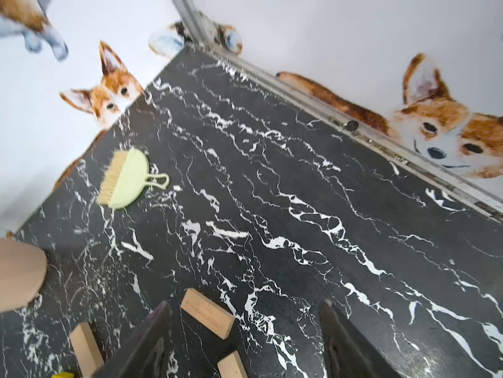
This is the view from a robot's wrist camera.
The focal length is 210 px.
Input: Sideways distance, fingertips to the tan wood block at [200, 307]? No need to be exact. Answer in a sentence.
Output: I'd say 0.06 m left.
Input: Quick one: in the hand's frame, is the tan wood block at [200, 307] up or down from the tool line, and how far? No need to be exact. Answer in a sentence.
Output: Shift 0.17 m down.
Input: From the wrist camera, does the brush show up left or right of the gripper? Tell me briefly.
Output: From what I can see, left.
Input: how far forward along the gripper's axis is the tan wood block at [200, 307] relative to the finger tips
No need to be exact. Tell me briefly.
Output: 0.13 m or so.
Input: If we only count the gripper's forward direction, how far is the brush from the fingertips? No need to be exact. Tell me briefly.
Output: About 0.33 m.
